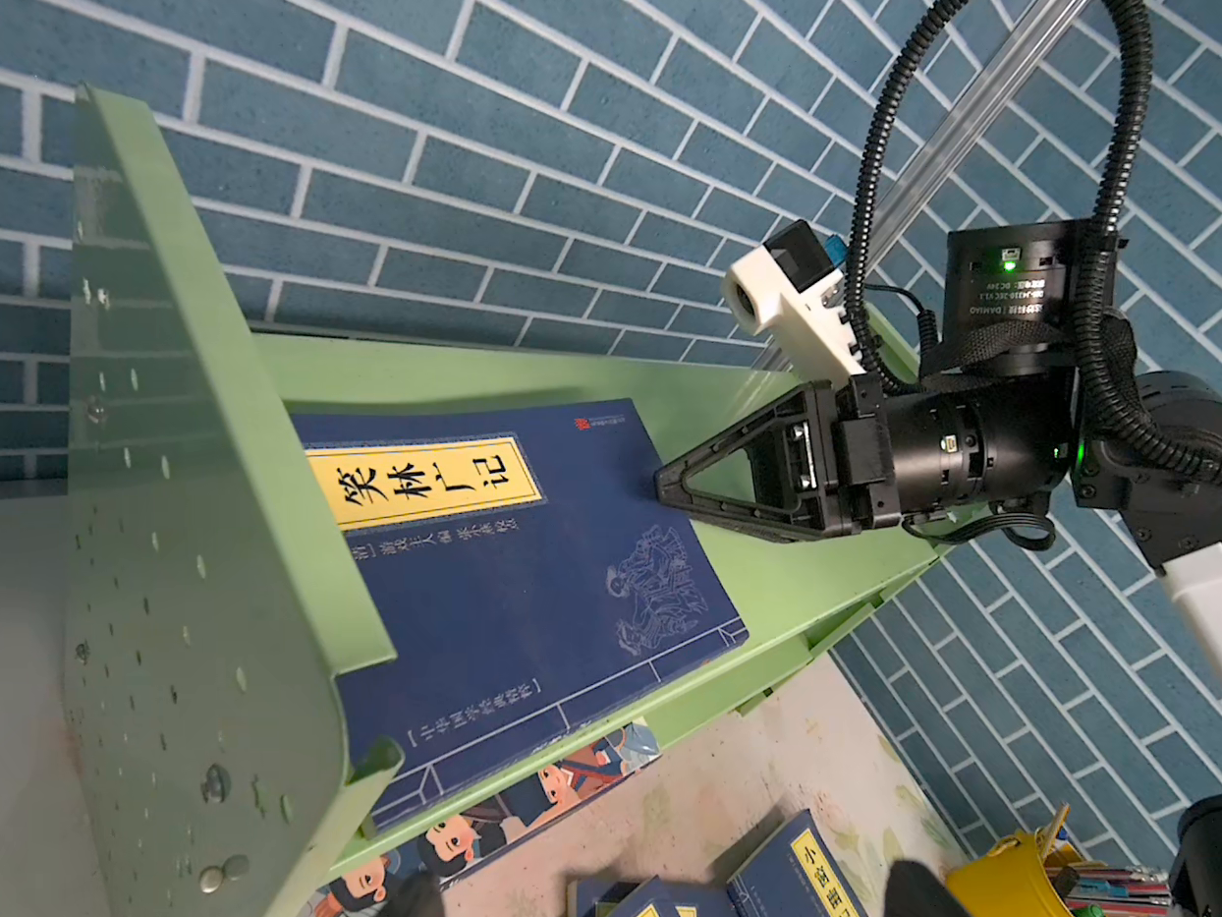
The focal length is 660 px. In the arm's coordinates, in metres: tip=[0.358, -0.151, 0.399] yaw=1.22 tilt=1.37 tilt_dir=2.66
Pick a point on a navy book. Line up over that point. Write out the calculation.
Navy book: at (522, 570)
Going straight down, the gripper lands: below the picture
Offset right in the picture ≈ -0.001 m
Offset up in the picture ≈ 0.139 m
Picture right, in the arm's axes = (cos(yaw), sin(yaw)) = (cos(1.22), sin(1.22)) = (0.344, 0.939)
Picture up, in the arm's axes = (-sin(yaw), cos(yaw)) = (-0.939, 0.344)
Move = offset right × picture right + offset up × picture up = -0.001 × (0.344, 0.939) + 0.139 × (-0.939, 0.344) = (-0.131, 0.047) m
Target = tip + move = (0.358, -0.151) + (-0.131, 0.047) = (0.227, -0.104) m
Distance to move = √((-0.131)² + 0.047²) = 0.139 m
Lined up before moving (within 0.02 m)? 0.139 ≥ 0.02, so no
